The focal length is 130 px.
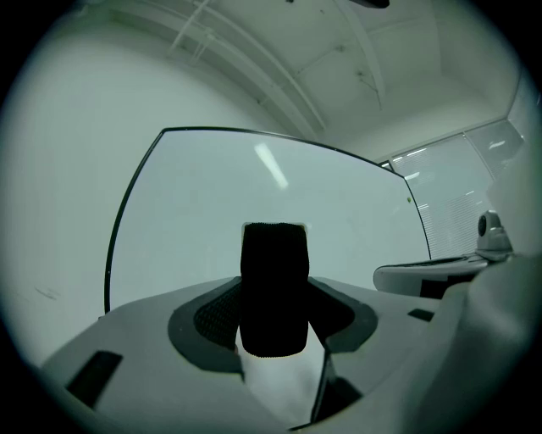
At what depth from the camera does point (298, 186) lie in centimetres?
32.1

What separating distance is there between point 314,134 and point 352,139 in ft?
2.26

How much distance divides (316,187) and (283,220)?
0.464 ft

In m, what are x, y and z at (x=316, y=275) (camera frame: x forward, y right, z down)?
(0.244, 0.092, 0.126)

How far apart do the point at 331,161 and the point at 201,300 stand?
474 mm

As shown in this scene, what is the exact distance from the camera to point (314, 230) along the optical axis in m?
0.28

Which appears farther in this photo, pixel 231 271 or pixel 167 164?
pixel 167 164

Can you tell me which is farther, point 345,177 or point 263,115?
point 263,115

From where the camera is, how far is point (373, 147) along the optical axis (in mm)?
1441

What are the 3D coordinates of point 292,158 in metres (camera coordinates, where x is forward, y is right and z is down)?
(0.356, 0.060, -0.170)

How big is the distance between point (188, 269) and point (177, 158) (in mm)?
275

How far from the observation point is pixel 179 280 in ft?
0.61

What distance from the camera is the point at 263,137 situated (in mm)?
365

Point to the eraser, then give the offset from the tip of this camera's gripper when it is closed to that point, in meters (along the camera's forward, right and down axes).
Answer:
(273, 288), offset (-0.027, -0.007, -0.002)

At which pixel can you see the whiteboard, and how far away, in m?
[339, 212], 0.319 m

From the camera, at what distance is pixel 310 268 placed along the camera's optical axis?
249 mm

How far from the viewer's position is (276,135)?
38.4 cm

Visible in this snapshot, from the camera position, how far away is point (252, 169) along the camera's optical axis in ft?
1.02

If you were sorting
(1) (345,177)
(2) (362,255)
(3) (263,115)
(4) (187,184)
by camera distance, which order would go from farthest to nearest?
(3) (263,115), (1) (345,177), (2) (362,255), (4) (187,184)
